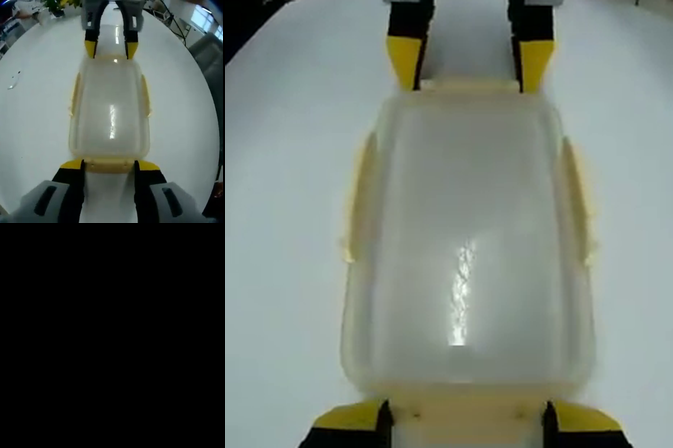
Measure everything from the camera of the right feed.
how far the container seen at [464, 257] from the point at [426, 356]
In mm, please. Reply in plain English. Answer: The distance separating the container seen at [464, 257] and the point at [426, 356] is roughly 44 mm.
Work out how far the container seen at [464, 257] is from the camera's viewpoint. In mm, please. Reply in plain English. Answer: The container seen at [464, 257] is at a depth of 131 mm.
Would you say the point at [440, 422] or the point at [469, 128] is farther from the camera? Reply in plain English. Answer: In this photo, of the point at [440, 422] and the point at [469, 128], the more distant one is the point at [469, 128].
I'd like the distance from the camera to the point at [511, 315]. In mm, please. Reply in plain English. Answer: The estimated depth of the point at [511, 315] from the camera is 120 mm.
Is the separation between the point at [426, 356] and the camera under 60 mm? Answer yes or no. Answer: No
